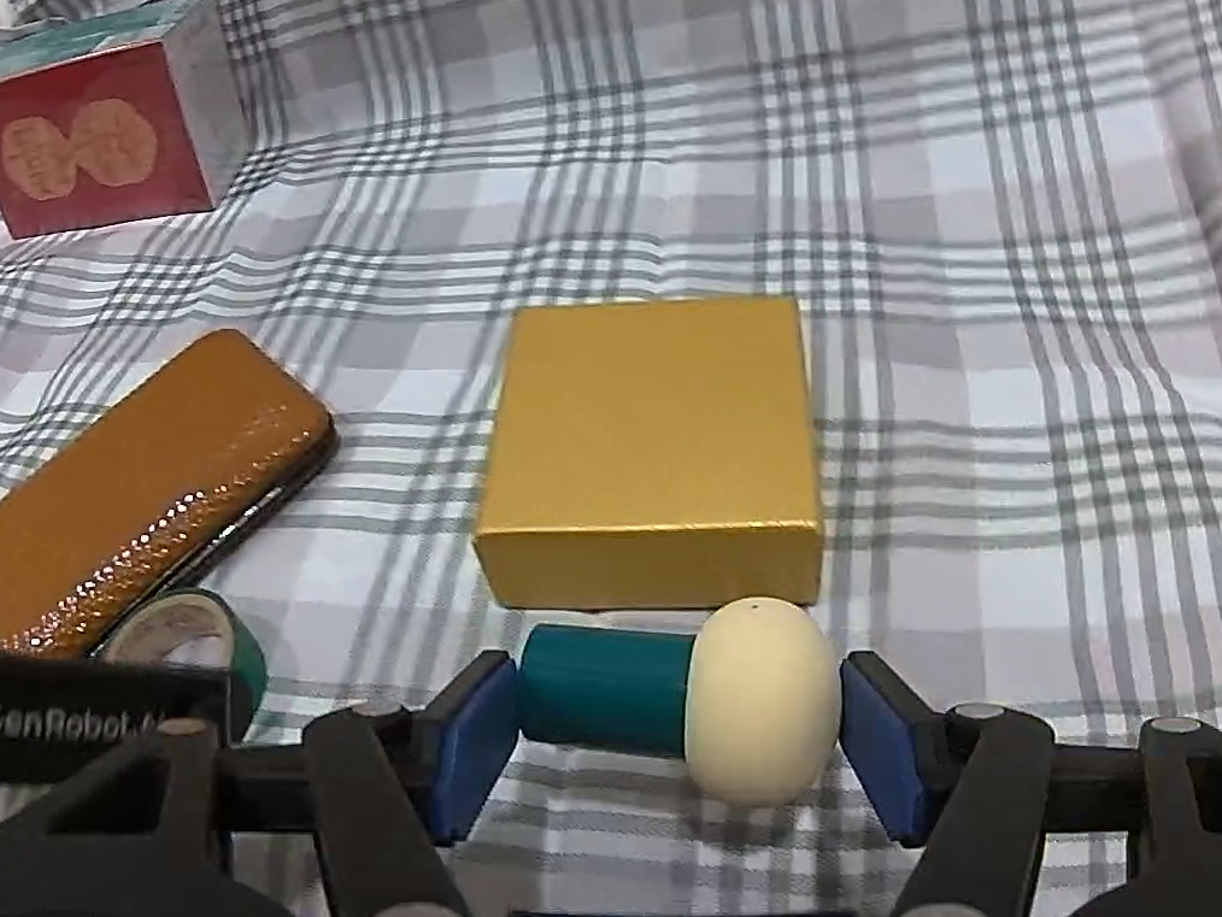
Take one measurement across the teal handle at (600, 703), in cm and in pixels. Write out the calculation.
Real size ≈ 1.9 cm
Endpoints: (596, 747), (608, 630)
Size in pixels = √((608 - 596)² + (747 - 630)²) = 118 px
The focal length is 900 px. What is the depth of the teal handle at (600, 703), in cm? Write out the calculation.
Depth = focal length × real size / size in pixels = 900 × 1.9 / 118 = 14.5 cm
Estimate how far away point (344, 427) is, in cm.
28.0
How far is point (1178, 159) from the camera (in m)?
0.290
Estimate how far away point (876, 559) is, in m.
0.237
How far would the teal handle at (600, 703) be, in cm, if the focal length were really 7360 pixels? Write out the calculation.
Depth = focal length × real size / size in pixels = 7360 × 1.9 / 118 = 118.5 cm
